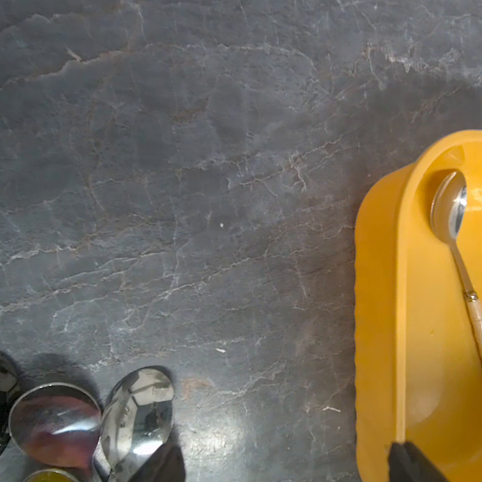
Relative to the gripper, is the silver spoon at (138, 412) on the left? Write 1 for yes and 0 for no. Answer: 1
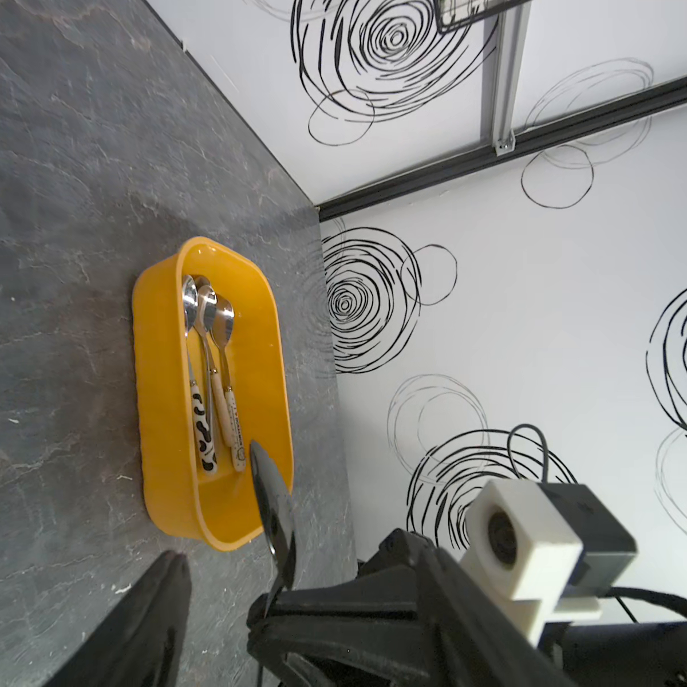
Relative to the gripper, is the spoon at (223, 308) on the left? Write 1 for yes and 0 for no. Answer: 1
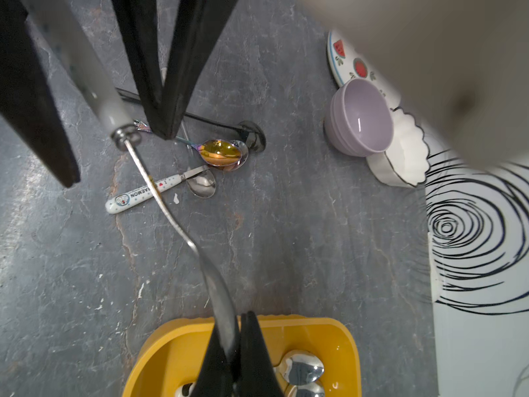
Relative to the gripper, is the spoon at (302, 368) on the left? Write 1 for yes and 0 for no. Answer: 0
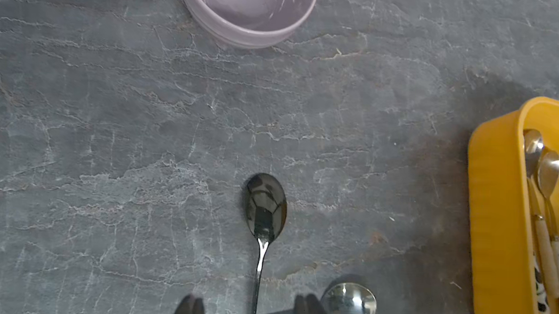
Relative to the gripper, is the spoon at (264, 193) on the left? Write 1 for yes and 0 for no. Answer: 0
